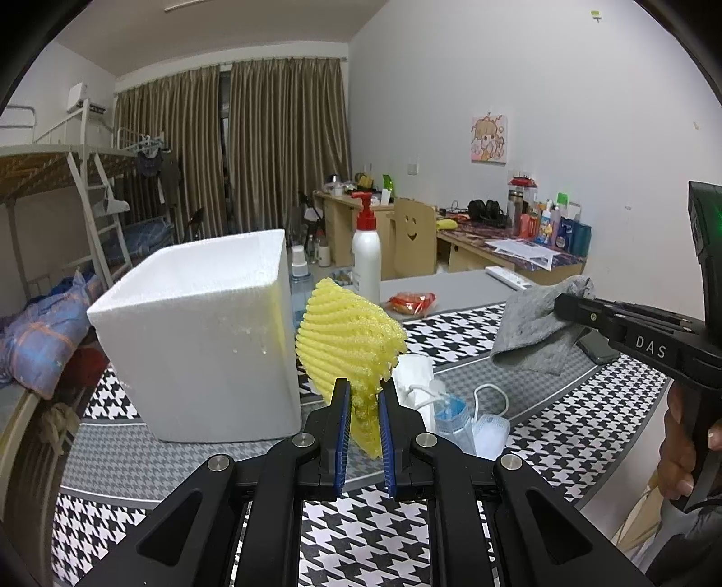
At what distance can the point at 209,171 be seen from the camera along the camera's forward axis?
286.7cm

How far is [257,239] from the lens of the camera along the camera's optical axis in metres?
0.31

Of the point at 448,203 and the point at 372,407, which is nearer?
the point at 372,407

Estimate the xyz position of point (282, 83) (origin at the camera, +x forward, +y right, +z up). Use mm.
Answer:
(2621, -1076, 3055)

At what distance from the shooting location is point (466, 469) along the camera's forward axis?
6.0 cm

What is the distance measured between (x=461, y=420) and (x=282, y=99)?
13.282 ft

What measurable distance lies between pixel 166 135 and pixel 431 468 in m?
4.18

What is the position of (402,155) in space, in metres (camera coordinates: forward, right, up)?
(2.249, 0.362, 1.462)

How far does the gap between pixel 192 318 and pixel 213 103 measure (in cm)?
399.4

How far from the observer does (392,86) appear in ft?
6.73

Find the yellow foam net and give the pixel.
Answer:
[349,337]

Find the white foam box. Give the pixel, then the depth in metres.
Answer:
[198, 334], 0.174 metres

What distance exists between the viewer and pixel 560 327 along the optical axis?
0.17m

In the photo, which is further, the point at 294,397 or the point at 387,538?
the point at 294,397

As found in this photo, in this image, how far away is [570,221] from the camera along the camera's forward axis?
0.94 m

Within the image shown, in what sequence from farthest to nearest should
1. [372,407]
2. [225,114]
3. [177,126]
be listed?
1. [225,114]
2. [177,126]
3. [372,407]

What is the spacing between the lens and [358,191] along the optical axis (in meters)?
2.72

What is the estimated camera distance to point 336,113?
308.4 centimetres

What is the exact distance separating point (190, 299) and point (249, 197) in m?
3.70
